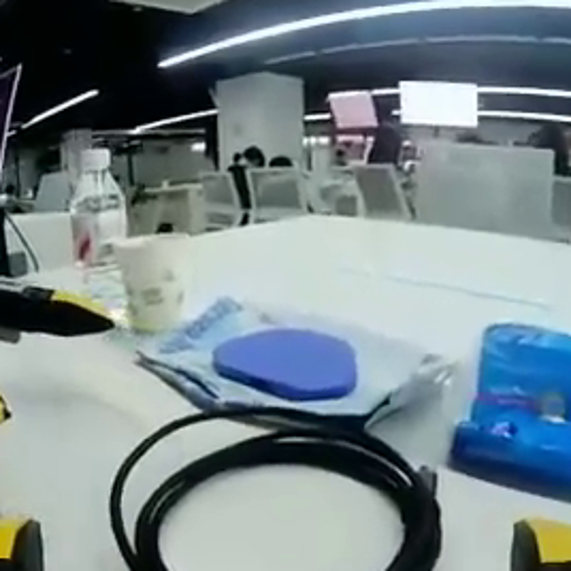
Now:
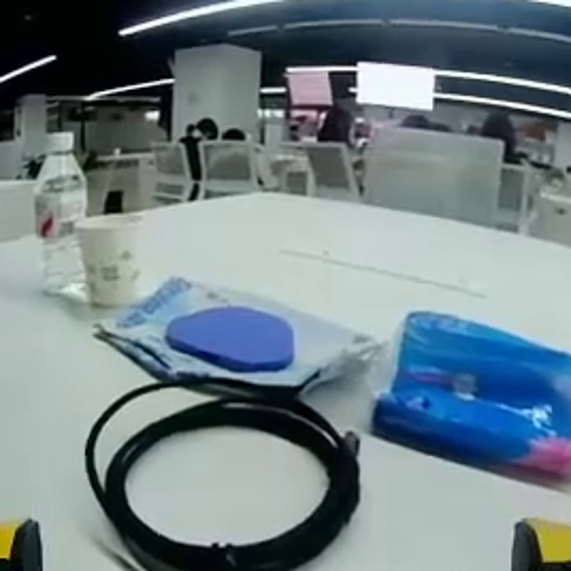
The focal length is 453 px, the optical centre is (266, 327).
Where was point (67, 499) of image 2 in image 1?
[93, 543]
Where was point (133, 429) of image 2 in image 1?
[168, 470]
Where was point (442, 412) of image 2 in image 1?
[529, 438]
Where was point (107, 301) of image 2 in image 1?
[149, 326]
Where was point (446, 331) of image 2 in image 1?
[529, 345]
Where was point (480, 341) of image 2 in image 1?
[567, 355]
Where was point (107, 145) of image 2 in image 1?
[155, 178]
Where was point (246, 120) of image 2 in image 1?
[292, 147]
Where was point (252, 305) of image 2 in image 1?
[309, 326]
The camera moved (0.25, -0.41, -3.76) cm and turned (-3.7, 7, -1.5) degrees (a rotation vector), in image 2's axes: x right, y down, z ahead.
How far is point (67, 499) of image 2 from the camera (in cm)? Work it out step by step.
In image 1: (93, 543)
Lens distortion: too large to triangulate
Estimated depth ≈ 19.8 cm
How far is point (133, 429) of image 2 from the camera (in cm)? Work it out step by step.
In image 1: (168, 470)
Lens distortion: too large to triangulate
Estimated depth ≈ 25.7 cm
